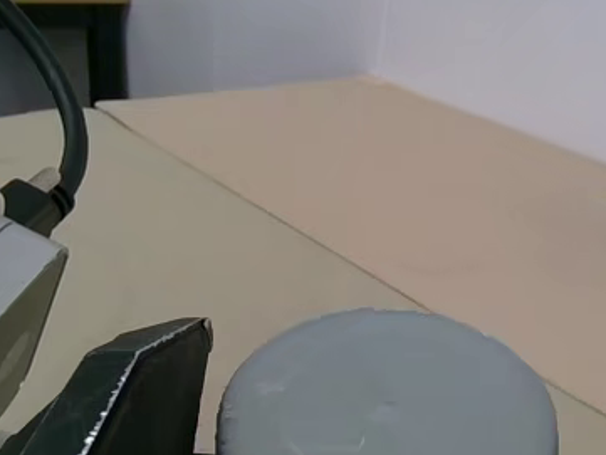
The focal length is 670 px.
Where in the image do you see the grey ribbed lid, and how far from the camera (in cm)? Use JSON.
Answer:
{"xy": [388, 413], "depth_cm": 7.9}

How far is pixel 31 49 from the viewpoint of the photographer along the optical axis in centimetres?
17.7

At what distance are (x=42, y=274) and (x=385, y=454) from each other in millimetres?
64

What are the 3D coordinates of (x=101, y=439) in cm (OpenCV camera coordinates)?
(-2.0, 2.1, 6.6)

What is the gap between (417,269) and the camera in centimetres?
42.9

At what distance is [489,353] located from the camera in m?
0.09

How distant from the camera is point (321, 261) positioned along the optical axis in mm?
429

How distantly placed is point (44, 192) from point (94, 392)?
0.250 feet

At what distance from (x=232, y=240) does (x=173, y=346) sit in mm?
353

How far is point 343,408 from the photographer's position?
80 millimetres

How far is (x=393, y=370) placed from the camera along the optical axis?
87 millimetres

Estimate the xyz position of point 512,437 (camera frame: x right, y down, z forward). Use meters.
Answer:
(0.025, 0.025, 0.076)

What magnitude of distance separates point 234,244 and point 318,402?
35.9cm

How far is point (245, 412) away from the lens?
0.08m

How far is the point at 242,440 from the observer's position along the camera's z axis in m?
0.08
